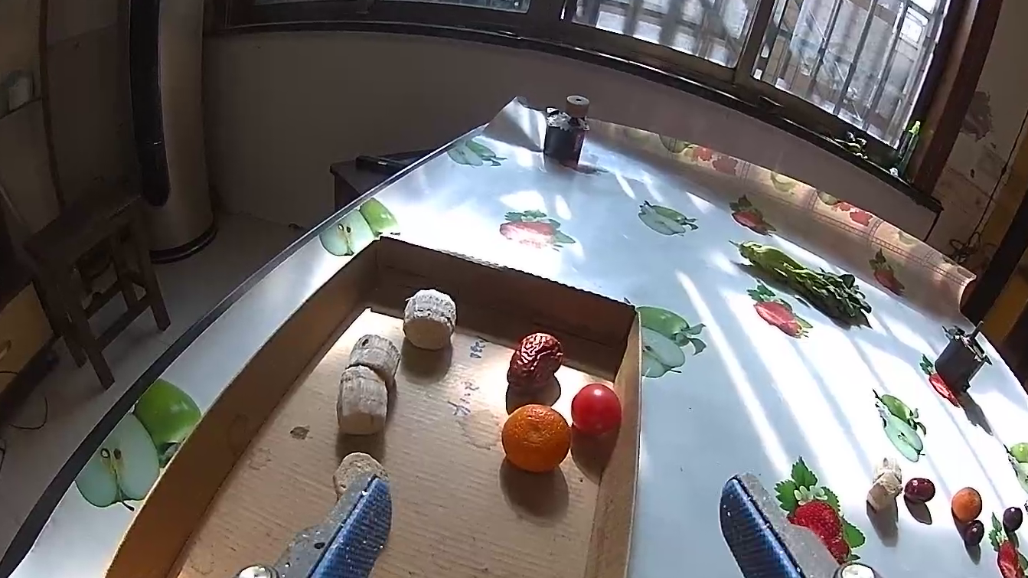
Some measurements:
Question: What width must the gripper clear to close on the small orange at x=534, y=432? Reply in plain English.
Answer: Just about 35 mm.

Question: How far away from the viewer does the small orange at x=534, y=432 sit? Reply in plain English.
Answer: Somewhere near 238 mm.

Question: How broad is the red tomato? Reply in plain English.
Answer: Around 29 mm across.

